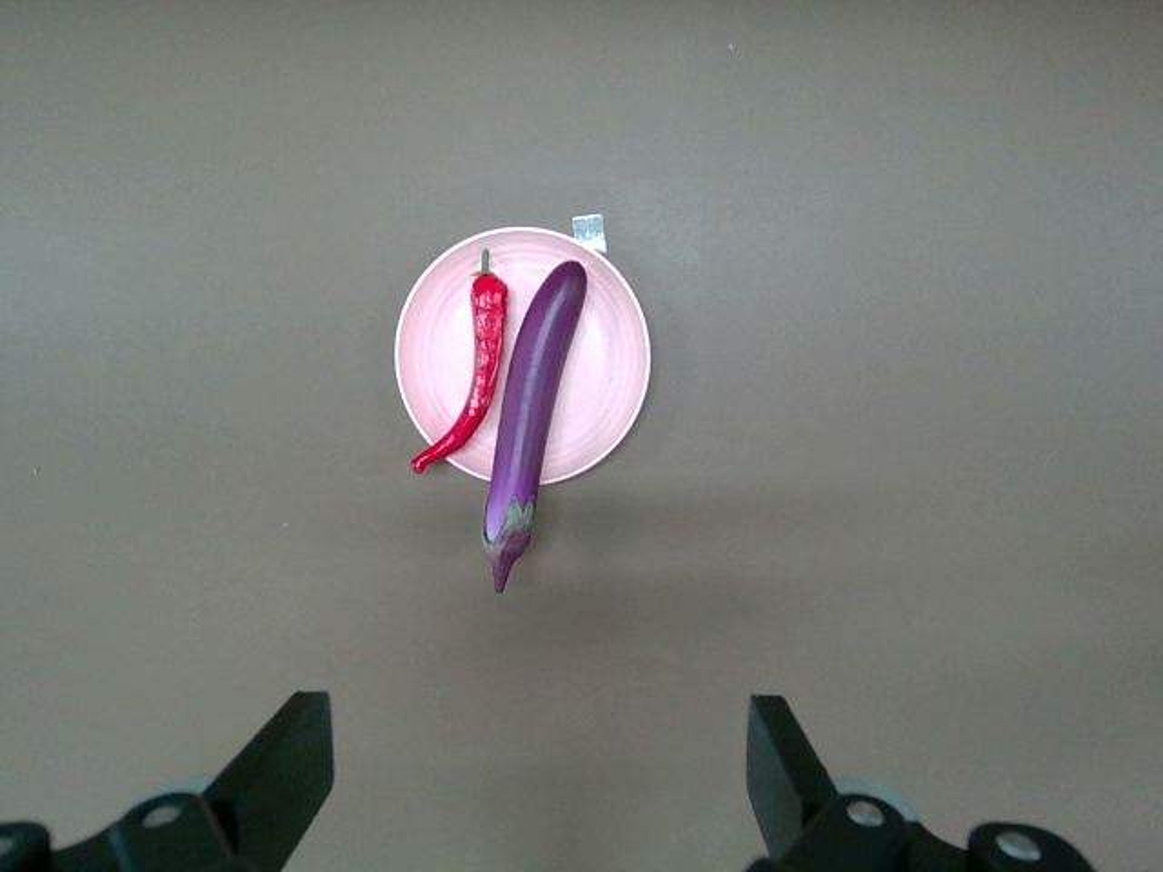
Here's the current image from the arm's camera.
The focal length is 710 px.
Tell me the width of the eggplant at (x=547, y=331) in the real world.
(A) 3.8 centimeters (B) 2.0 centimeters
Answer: (A)
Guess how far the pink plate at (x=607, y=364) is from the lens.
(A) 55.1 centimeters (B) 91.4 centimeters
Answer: (A)
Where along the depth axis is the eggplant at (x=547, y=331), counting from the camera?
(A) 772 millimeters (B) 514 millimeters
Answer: (B)
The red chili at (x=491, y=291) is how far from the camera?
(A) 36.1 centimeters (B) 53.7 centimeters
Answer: (B)
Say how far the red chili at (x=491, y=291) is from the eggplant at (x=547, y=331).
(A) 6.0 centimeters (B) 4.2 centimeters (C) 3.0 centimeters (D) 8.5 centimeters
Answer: (A)
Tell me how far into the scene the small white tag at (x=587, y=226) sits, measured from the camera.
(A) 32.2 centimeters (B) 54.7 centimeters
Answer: (B)
